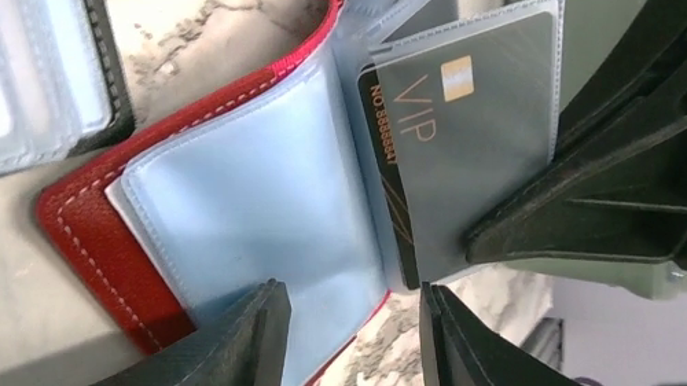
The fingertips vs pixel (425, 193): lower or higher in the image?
lower
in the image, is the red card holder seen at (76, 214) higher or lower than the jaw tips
higher
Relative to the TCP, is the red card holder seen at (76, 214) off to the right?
no
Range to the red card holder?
10 centimetres
